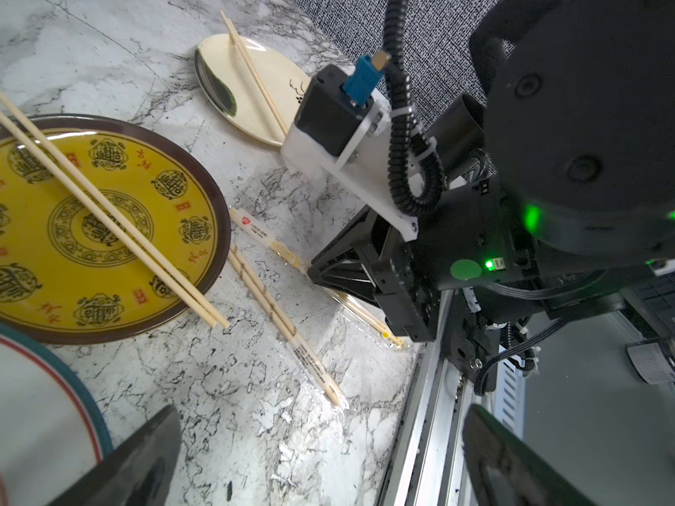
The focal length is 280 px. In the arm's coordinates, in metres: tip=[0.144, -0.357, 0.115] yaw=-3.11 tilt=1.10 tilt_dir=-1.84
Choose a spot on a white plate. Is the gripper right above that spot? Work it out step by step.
White plate: pixel (4, 431)
Spot straight below the gripper: (235, 429)
Error right in the picture ≈ -0.099 m
Error up in the picture ≈ -0.002 m
Picture right, in the arm's axes = (cos(yaw), sin(yaw)) = (cos(-3.11), sin(-3.11)) = (-1.000, -0.032)
Picture up, in the arm's axes = (-sin(yaw), cos(yaw)) = (0.032, -1.000)
Move = error right · picture right + error up · picture up = -0.099 · (-1.000, -0.032) + (-0.002) · (0.032, -1.000) = (0.099, 0.005) m
Target = tip + move = (0.144, -0.357) + (0.099, 0.005) = (0.243, -0.352) m
Distance to move = √(0.099² + 0.005²) = 0.099 m
Lined up (within 0.02 m)? 0.099 ≥ 0.02, so no
